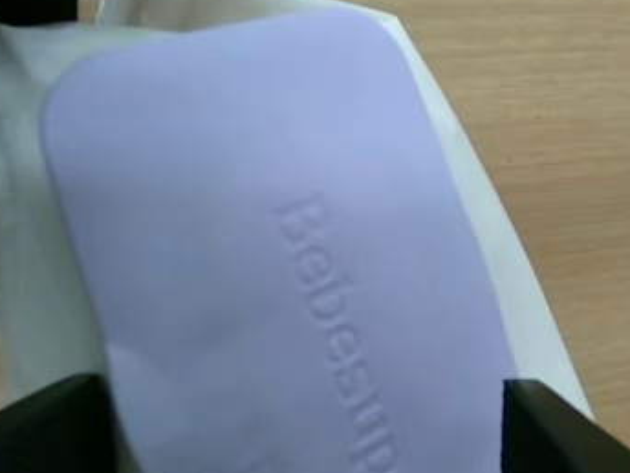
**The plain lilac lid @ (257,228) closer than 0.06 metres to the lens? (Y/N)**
N

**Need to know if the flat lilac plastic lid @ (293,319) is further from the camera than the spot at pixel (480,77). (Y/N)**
N

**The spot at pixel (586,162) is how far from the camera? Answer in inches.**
The spot at pixel (586,162) sits about 9.3 inches away.

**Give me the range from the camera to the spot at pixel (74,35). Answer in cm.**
Roughly 12.8 centimetres.

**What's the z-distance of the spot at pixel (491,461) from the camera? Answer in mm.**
Looks like 130 millimetres.

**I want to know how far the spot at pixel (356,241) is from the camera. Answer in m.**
Around 0.123 metres.

